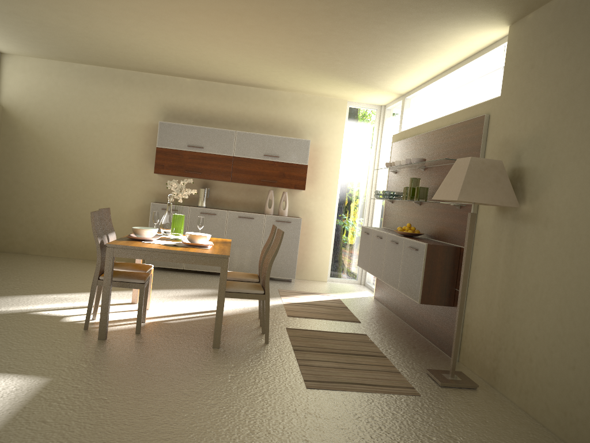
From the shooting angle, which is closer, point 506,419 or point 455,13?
point 506,419

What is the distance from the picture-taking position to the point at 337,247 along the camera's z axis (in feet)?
28.0

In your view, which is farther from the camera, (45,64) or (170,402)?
(45,64)

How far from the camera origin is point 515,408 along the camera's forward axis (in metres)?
3.66

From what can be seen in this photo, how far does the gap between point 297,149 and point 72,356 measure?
4.96m

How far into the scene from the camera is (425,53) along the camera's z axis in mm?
5413

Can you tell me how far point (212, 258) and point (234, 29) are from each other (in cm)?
255

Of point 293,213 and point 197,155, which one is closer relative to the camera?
point 197,155

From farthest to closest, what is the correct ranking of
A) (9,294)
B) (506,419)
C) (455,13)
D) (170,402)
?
(9,294) → (455,13) → (506,419) → (170,402)

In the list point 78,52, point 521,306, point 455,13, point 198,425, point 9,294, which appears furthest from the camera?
point 78,52

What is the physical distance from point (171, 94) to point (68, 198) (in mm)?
2270

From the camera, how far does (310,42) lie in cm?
549

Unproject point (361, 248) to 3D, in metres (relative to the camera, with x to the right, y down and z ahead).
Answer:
(0.92, 0.38, 7.08)

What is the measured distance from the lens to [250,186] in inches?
323

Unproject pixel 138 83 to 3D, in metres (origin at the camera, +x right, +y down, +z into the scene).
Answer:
(-2.43, -2.13, 7.92)

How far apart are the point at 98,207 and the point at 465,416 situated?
6.37 m

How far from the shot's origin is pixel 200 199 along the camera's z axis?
7.91 m

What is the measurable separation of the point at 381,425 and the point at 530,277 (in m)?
1.56

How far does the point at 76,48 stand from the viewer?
22.6ft

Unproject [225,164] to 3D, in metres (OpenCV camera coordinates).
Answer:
(-1.06, -0.87, 7.80)

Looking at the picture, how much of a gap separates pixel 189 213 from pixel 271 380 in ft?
14.9

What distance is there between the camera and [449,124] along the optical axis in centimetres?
548

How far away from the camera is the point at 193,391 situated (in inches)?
131
